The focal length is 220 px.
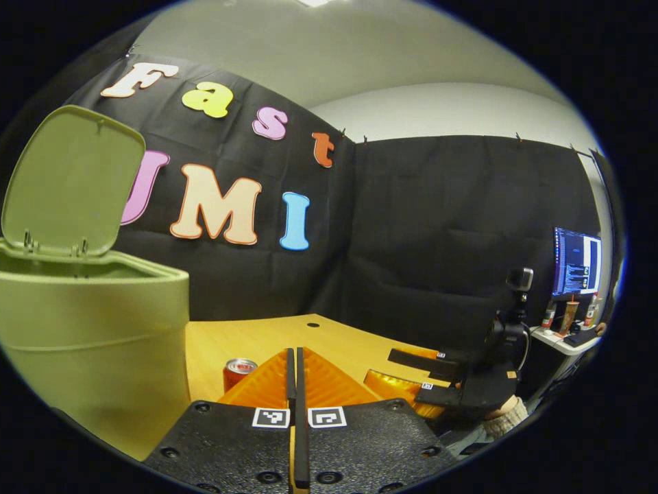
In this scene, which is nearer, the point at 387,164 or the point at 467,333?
the point at 467,333

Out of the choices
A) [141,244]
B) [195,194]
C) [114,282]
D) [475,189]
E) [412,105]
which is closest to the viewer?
[114,282]

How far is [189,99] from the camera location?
0.544 metres

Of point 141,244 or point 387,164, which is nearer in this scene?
point 141,244

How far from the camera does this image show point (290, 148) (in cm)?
94.7

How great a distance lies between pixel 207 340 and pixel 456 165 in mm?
1439

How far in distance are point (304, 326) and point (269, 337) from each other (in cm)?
22.0

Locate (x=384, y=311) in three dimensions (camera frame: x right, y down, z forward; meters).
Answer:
(0.282, 0.356, 1.028)

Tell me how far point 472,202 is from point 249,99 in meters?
1.225

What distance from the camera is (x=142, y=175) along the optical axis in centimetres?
45.5

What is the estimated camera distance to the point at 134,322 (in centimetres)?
7.9

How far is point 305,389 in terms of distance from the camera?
8.6 centimetres

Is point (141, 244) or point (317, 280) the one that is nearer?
point (141, 244)

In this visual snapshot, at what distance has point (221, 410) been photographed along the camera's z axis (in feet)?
0.175

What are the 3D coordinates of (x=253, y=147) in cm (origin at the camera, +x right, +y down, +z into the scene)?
(-29.9, -47.4, 79.0)

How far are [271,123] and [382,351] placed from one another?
116.5 cm

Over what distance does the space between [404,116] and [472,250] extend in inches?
53.36

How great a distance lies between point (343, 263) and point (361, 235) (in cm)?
20.3

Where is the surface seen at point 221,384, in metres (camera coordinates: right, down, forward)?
(-0.185, 0.288, 0.290)

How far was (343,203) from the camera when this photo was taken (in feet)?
4.029

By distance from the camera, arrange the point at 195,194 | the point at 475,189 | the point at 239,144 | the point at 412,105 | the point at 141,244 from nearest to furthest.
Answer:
the point at 141,244
the point at 195,194
the point at 239,144
the point at 475,189
the point at 412,105

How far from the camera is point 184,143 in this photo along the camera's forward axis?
558mm

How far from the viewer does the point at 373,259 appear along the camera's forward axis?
113.9 centimetres
